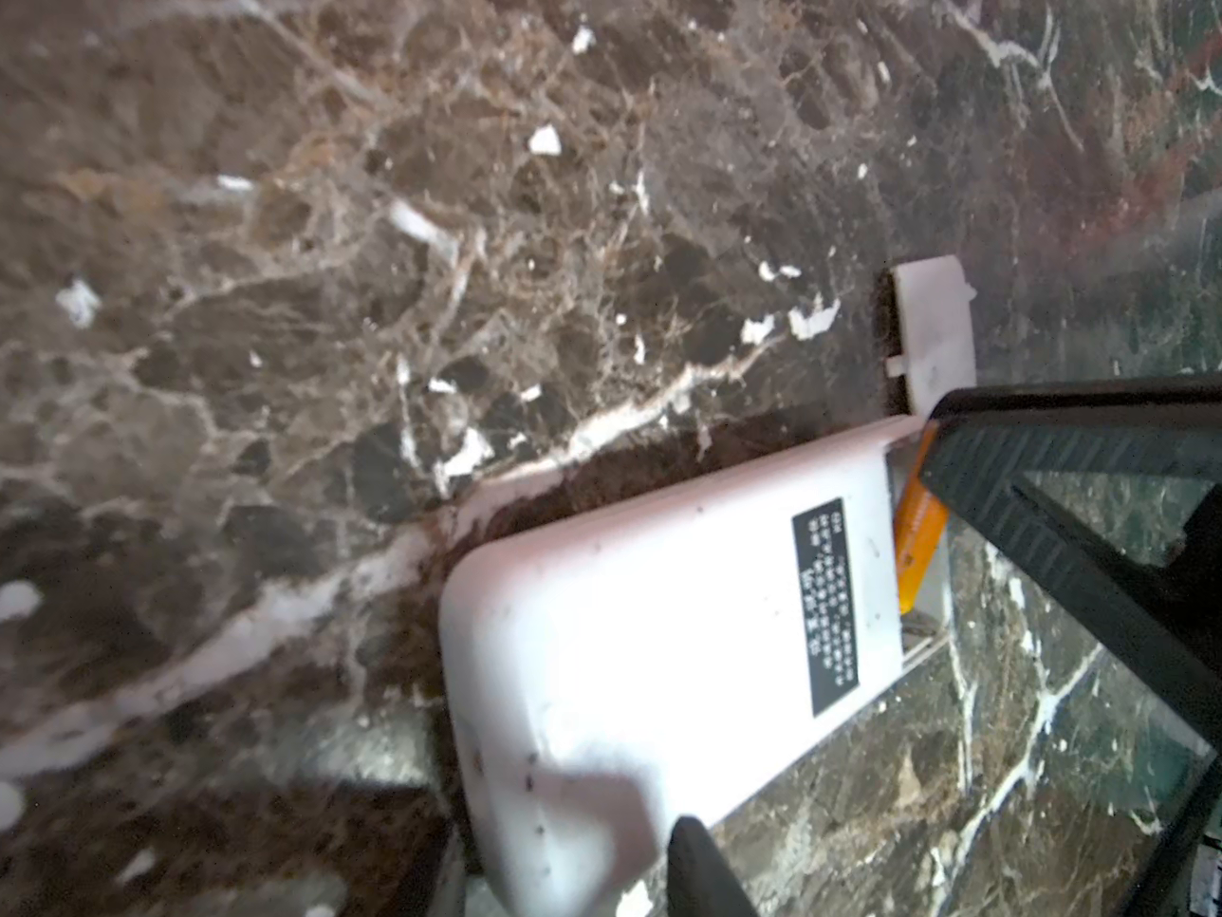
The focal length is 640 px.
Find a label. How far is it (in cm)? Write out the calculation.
Position in the image: (826, 608)
Endpoints: (817, 506), (839, 700)
Size in pixels = √((839 - 817)² + (700 - 506)²) = 195 px
True size ≈ 3.7 cm
Depth = focal length · true size / size in pixels = 640 · 3.7 / 195 = 12.1 cm
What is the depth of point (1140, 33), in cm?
30.4
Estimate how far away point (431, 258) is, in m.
0.095
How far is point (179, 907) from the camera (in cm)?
7.8
